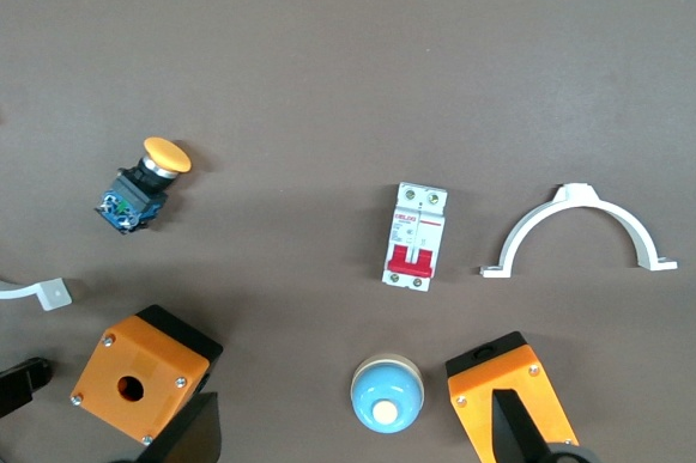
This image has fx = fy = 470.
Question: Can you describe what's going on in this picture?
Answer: Several electrical-looking parts are spread out on a plain surface, including a push button with a yellow-orange mushroom cap, a white circuit breaker and a blue dome with a pale centre. There is also a white arch-shaped piece, two orange and black boxes, and part of another white piece at the left edge. Dark gripper-like parts reach in from the bottom and left.

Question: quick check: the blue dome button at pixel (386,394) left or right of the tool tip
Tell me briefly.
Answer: Should be right.

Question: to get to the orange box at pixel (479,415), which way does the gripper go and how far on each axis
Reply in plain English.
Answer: 82 mm right, 99 mm down and 169 mm forward from the fingertips.

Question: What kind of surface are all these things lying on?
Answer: A plain grey-brown flat surface

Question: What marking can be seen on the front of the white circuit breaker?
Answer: Small printed red lettering

